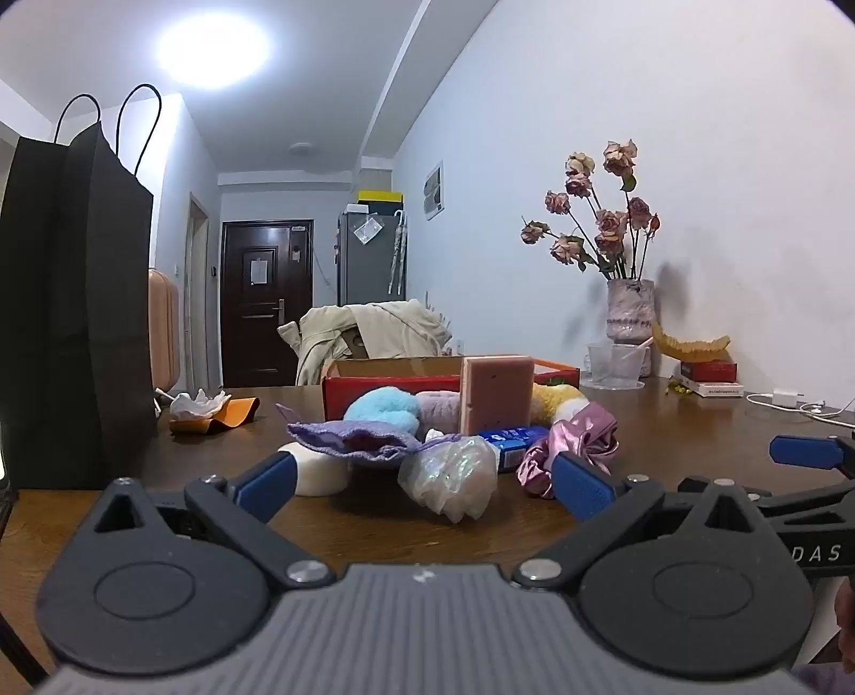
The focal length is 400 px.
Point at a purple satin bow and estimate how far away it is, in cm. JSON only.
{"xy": [562, 438], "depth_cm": 28.9}
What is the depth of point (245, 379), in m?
4.59
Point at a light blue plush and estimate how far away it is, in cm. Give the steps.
Position in the image: (387, 404)
Endpoints: (356, 400), (418, 414)
Size in pixels = √((418 - 356)² + (414 - 400)²) = 64 px
True size ≈ 7.0 cm
Depth = focal length × true size / size in pixels = 400 × 7.0 / 64 = 43.8 cm
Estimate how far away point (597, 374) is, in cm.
78.8
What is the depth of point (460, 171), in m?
2.16
